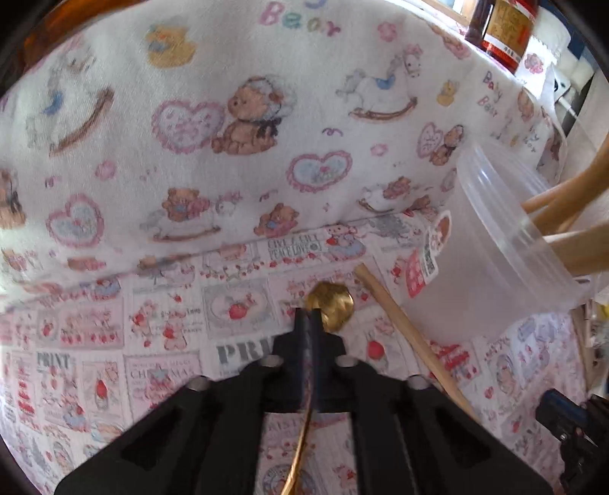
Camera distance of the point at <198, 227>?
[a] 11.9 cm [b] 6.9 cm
a
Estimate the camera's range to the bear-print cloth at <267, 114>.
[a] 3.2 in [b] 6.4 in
a
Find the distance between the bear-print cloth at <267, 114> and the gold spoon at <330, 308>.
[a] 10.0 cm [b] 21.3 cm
a
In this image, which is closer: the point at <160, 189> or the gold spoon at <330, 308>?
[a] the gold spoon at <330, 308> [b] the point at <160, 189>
b
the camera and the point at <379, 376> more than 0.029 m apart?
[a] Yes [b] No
a
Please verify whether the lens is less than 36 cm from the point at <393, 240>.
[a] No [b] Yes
b
